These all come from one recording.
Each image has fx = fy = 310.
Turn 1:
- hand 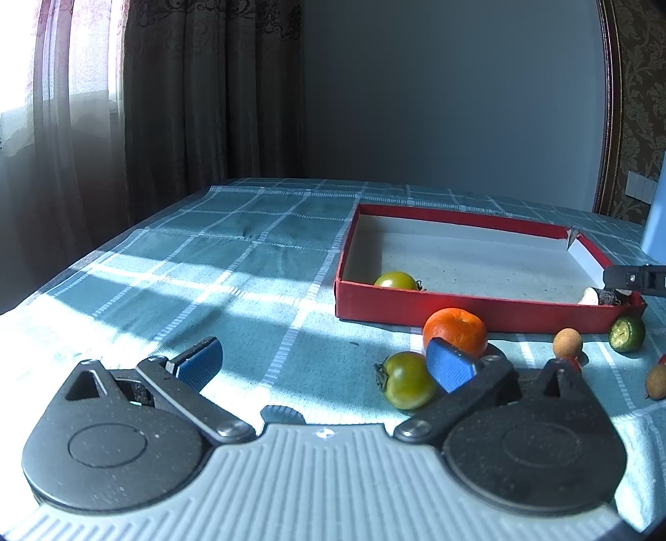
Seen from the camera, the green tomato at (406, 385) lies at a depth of 14.6 cm.
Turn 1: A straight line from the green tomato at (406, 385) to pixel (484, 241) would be 27.9 cm long.
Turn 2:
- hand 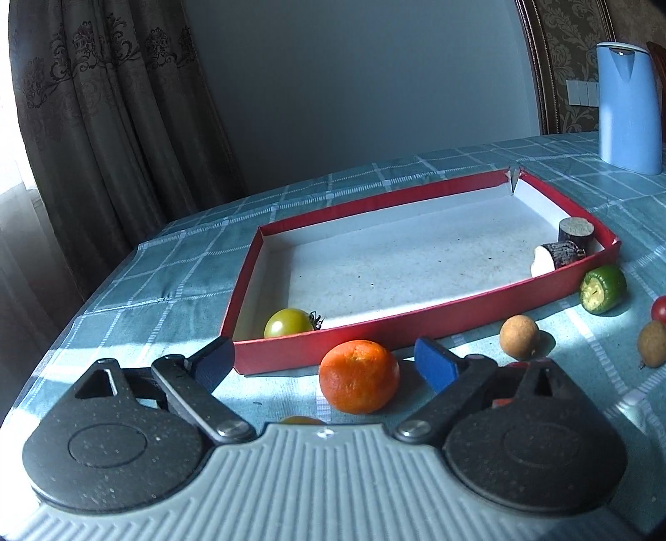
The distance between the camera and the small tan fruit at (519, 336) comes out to 14.6 cm.
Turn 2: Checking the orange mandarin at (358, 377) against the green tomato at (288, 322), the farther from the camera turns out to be the green tomato.
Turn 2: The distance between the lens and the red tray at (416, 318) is 17.2 cm.
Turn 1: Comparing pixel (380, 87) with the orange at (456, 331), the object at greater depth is pixel (380, 87).
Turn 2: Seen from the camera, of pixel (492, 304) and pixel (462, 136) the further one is pixel (462, 136).
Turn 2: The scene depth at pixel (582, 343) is 14.1 cm.
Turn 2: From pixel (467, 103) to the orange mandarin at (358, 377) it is 109.1 cm.
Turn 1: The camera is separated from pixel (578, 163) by 80.9 cm.
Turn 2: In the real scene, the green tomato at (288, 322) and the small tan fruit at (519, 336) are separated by 14.0 cm, point to point.
